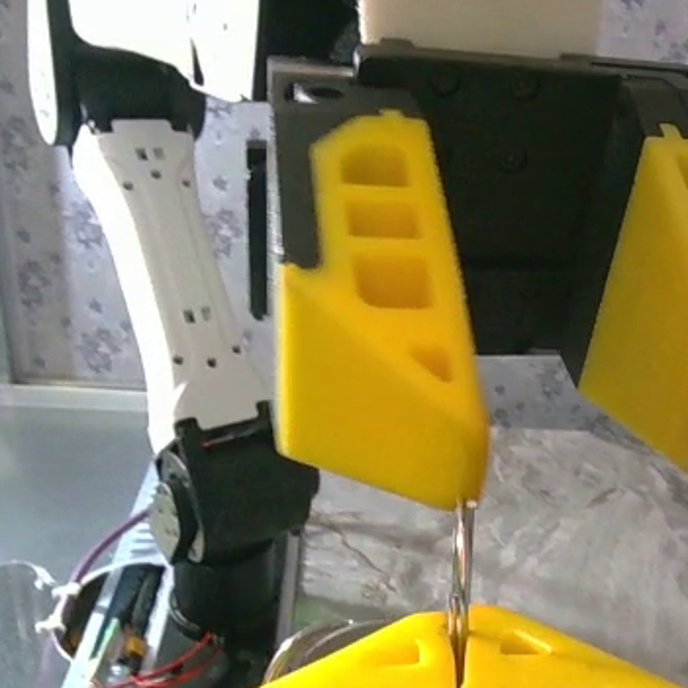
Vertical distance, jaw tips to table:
0.32 metres
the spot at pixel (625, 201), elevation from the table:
0.36 metres
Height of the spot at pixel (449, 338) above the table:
0.35 metres
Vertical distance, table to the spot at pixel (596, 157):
0.36 metres
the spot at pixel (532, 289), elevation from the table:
0.33 metres
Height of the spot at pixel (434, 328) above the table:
0.35 metres
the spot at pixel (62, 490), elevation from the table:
0.00 metres
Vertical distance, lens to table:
0.39 metres
